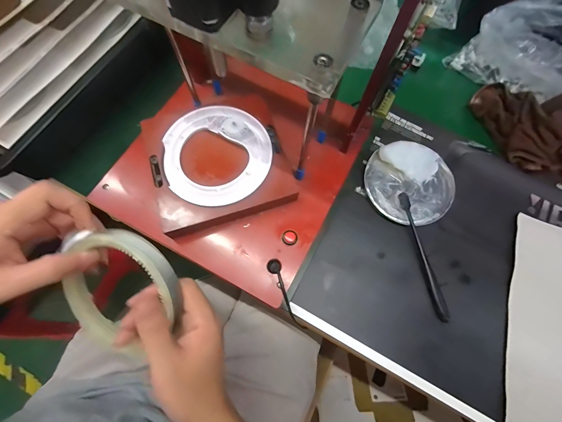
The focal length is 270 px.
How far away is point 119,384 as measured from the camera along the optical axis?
15.88 inches

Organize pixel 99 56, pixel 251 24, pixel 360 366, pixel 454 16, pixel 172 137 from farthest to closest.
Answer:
1. pixel 360 366
2. pixel 454 16
3. pixel 99 56
4. pixel 172 137
5. pixel 251 24

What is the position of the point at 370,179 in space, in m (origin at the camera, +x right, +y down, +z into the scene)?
(0.136, -0.047, 0.407)

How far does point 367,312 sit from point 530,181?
0.33 metres

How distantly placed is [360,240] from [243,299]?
0.779 feet

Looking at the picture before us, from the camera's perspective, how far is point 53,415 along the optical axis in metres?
0.31

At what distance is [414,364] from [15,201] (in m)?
0.43

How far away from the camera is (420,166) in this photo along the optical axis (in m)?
0.41

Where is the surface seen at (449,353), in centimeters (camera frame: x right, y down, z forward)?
(20.5, 17.3, 32.8)

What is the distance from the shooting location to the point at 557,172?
41.2 centimetres

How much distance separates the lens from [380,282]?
0.37 meters

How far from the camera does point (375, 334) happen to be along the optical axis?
0.34 m

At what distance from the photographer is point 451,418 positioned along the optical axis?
716mm

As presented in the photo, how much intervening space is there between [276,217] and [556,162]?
429mm

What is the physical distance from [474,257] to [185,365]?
0.38 m

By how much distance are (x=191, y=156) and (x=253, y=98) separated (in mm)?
118

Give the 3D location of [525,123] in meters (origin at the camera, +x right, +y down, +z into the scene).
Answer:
(0.362, -0.129, 0.399)

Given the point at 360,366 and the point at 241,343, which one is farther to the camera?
the point at 360,366

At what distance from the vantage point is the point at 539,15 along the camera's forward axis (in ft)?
1.40

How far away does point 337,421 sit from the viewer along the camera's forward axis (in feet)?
2.48

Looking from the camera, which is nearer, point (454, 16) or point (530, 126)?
point (530, 126)

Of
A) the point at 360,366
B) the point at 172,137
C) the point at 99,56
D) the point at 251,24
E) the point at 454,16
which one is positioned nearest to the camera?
the point at 251,24
